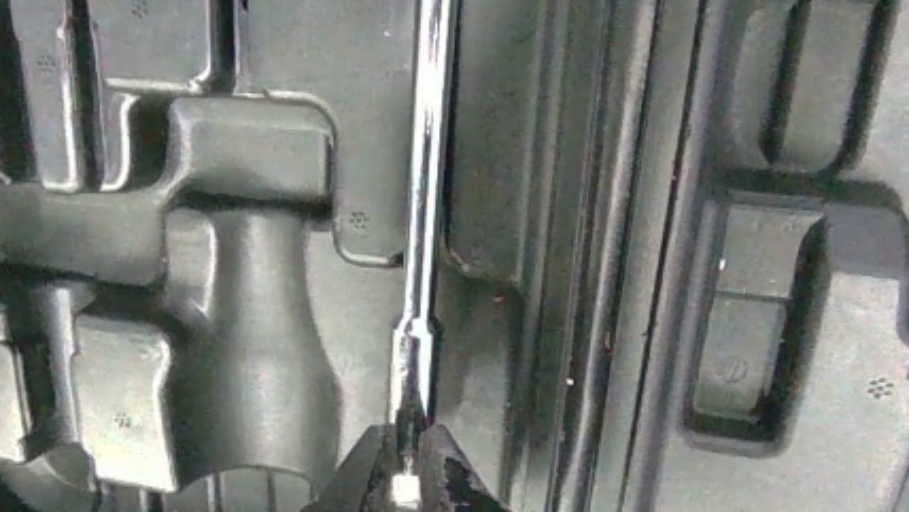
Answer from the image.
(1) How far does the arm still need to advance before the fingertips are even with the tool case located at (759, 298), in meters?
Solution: 0.009 m
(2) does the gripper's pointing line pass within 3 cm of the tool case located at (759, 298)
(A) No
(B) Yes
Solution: A
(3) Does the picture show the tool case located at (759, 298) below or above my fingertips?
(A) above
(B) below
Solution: A
